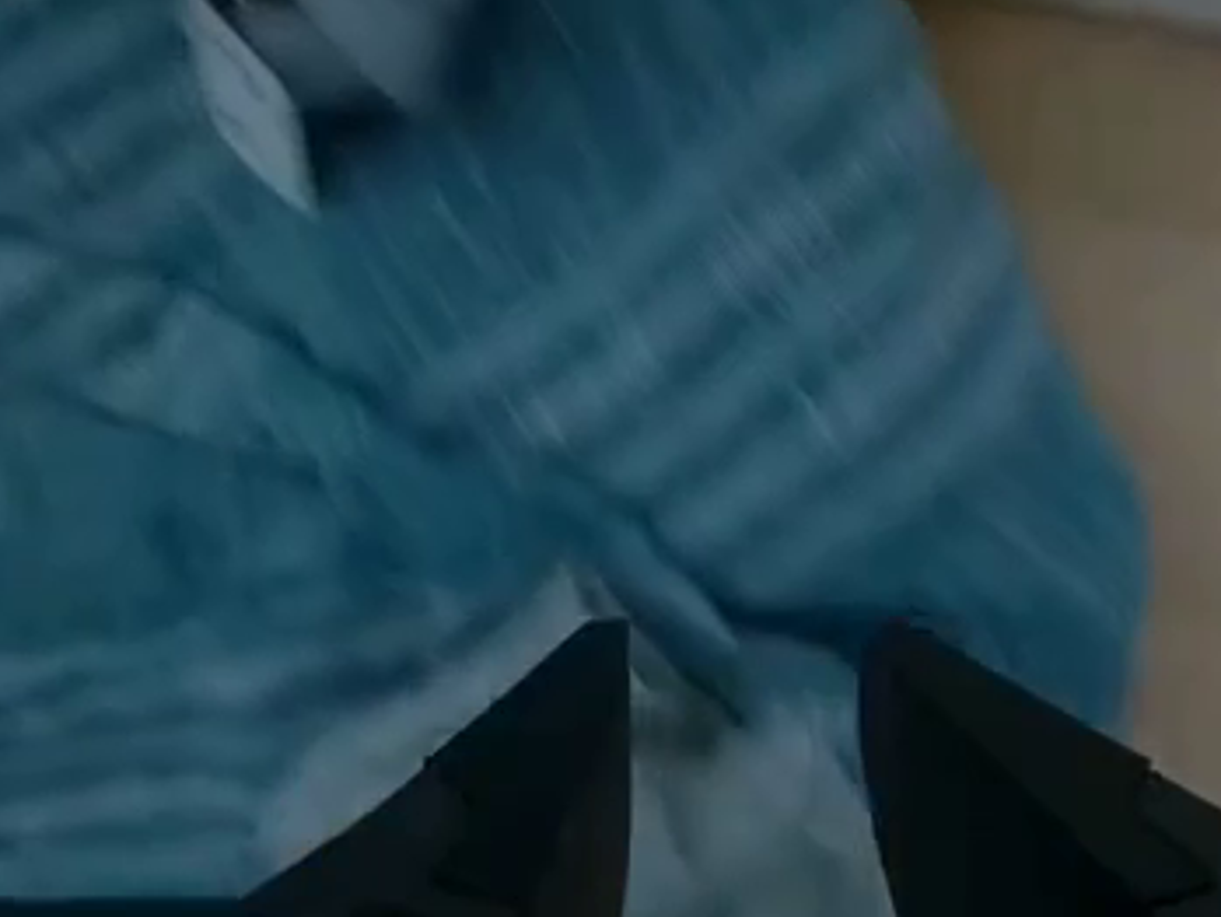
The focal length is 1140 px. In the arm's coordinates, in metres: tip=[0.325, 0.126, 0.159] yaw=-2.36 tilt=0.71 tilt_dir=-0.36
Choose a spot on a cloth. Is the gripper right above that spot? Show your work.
Cloth: pixel (106, 481)
Going straight down, the gripper lands at: (928, 737)
Gap right in the image ≈ -0.166 m
Gap up in the image ≈ 0.053 m
Image right, in the arm's axes = (cos(yaw), sin(yaw)) = (cos(-2.36), sin(-2.36)) = (-0.710, -0.704)
Image up, in the arm's axes = (-sin(yaw), cos(yaw)) = (0.704, -0.710)
Move = gap right × image right + gap up × image up = -0.166 × (-0.710, -0.704) + 0.053 × (0.704, -0.710) = (0.155, 0.079) m
Target = tip + move = (0.325, 0.126) + (0.155, 0.079) = (0.480, 0.205) m
Distance to move = √(0.155² + 0.079²) = 0.174 m
Lined up (within 0.02 m)? 0.174 ≥ 0.02, so no
